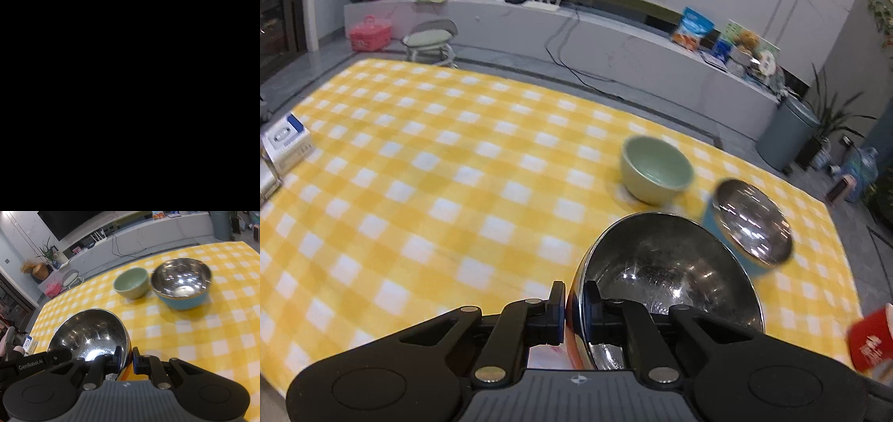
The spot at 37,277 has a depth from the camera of one hundred eighty-eight centimetres.
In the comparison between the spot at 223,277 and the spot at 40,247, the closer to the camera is the spot at 223,277.
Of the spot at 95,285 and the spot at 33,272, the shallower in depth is the spot at 95,285.
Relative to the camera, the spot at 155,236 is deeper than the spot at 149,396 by one hundred twenty-six centimetres.
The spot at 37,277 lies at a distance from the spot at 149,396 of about two hundred sixty-nine centimetres.
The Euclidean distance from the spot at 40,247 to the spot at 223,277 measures two hundred fifty-two centimetres.
